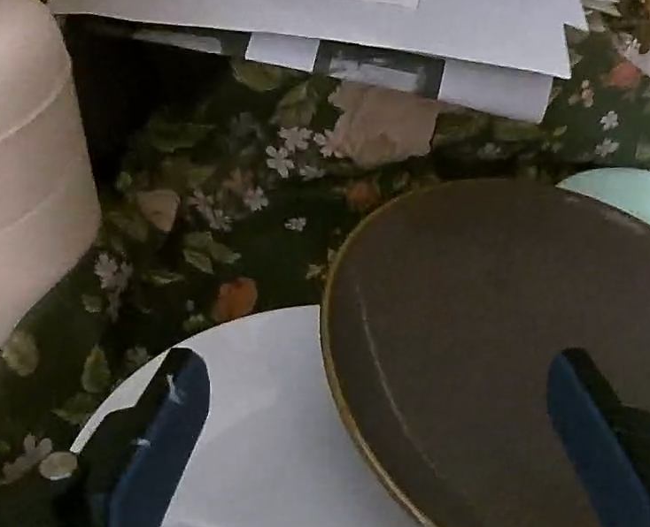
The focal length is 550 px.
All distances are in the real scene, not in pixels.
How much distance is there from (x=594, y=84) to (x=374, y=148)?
118 mm

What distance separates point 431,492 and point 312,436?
0.210ft

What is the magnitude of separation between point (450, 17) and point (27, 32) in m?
0.14

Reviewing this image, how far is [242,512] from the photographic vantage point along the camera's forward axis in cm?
16.5

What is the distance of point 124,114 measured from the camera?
0.25 m

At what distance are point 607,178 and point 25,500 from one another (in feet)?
1.04

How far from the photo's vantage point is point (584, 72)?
234 mm

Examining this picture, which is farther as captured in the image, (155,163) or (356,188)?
(356,188)

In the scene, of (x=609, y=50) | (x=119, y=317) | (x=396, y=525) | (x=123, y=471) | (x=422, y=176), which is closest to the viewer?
(x=123, y=471)

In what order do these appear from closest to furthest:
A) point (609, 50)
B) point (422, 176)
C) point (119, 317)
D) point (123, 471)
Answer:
point (123, 471) < point (119, 317) < point (609, 50) < point (422, 176)

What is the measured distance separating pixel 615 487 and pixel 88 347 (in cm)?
15.5

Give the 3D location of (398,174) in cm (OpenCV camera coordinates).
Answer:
(3.8, -4.7, 28.1)

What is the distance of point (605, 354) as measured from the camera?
0.628 ft

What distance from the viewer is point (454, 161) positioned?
272mm

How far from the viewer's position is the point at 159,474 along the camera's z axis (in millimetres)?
87

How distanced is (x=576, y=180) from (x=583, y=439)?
23.0 centimetres

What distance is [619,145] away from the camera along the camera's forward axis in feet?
0.88

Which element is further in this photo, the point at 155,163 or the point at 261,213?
the point at 261,213

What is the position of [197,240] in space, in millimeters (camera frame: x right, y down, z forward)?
(-60, -10, 252)

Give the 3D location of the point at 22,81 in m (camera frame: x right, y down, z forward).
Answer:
(-0.078, -0.044, 0.118)

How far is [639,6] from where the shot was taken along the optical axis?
276mm

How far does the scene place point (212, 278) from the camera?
0.24 metres
